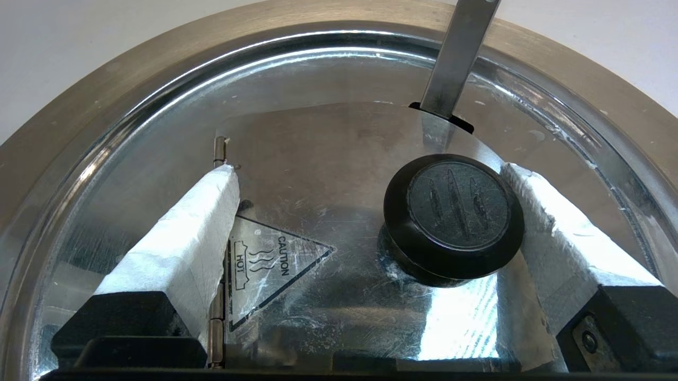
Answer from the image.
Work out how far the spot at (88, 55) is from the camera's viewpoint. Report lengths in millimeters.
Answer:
Around 172 millimeters.
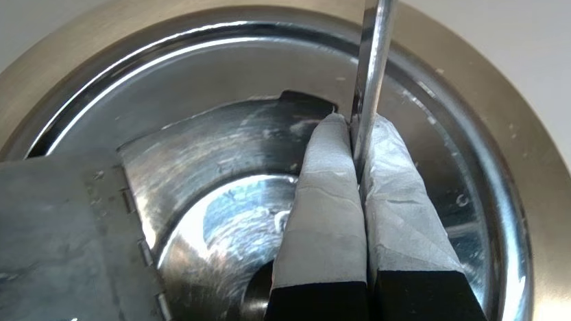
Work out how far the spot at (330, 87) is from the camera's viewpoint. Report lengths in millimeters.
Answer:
Around 229 millimeters.
